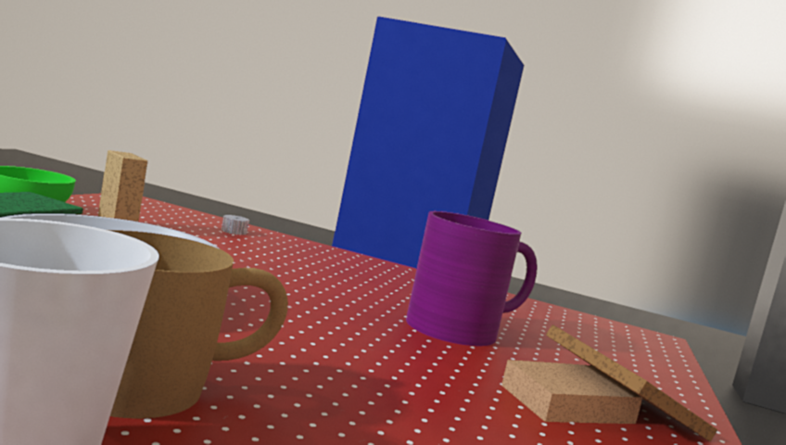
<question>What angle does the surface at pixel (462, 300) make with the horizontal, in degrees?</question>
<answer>About 90°</answer>
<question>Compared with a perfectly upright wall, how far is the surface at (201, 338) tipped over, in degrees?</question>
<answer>About 3°</answer>
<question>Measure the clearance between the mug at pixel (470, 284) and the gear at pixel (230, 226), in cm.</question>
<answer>About 27.1 cm</answer>
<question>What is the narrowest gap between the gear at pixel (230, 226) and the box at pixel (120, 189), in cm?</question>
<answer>About 10.6 cm</answer>
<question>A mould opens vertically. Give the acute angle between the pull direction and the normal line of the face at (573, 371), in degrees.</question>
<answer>About 0°</answer>
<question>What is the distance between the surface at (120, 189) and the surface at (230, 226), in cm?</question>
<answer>About 13.6 cm</answer>
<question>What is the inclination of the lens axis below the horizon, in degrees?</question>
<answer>About 8°</answer>
